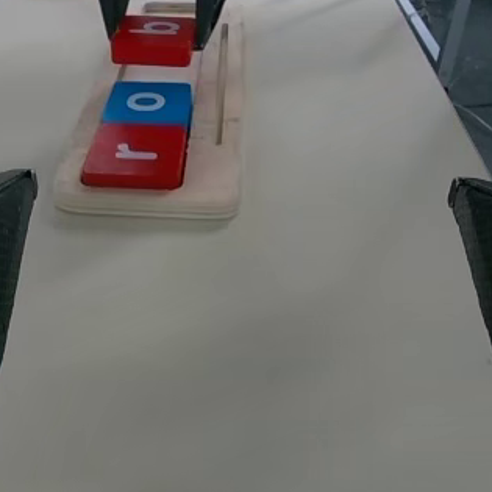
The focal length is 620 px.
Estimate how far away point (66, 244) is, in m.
0.184
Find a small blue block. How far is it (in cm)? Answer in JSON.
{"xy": [152, 103], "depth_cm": 21.3}
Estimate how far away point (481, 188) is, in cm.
9.5
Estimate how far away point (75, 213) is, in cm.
19.0
